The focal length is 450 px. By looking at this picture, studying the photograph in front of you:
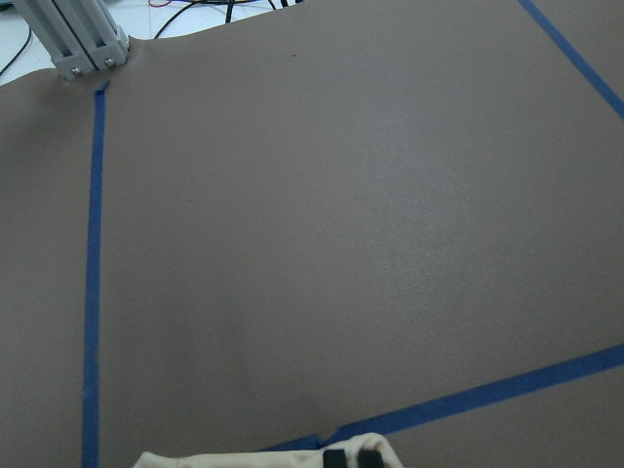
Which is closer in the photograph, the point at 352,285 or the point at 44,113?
the point at 352,285

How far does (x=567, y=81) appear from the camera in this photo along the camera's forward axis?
1.143 ft

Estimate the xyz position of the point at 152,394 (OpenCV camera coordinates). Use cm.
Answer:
(-9.5, 9.5, 26.5)

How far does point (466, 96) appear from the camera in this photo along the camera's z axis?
356 millimetres

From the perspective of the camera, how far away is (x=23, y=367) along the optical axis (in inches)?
11.28

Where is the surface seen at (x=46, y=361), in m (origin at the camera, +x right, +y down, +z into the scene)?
(-0.170, 0.082, 0.286)

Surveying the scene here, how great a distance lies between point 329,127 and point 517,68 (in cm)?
15.9

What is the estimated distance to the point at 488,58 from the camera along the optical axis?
375 millimetres

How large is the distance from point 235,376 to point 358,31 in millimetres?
325

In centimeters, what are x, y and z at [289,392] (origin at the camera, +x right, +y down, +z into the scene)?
(-1.4, 9.0, 25.5)

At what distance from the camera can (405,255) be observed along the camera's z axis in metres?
0.290

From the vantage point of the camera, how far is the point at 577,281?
264mm

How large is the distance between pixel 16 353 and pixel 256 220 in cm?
17.9

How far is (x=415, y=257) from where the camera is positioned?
0.288m

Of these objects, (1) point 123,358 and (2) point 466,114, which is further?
(2) point 466,114

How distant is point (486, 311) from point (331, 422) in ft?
0.357

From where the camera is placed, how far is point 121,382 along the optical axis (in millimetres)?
272

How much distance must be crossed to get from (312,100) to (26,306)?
264 mm

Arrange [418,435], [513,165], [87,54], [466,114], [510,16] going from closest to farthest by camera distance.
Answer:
[418,435] < [513,165] < [466,114] < [510,16] < [87,54]

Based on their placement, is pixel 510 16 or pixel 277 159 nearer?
pixel 277 159

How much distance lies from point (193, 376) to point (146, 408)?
3.1 centimetres

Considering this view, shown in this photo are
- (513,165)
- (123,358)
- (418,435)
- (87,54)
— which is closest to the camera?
(418,435)

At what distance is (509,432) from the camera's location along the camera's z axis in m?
0.228
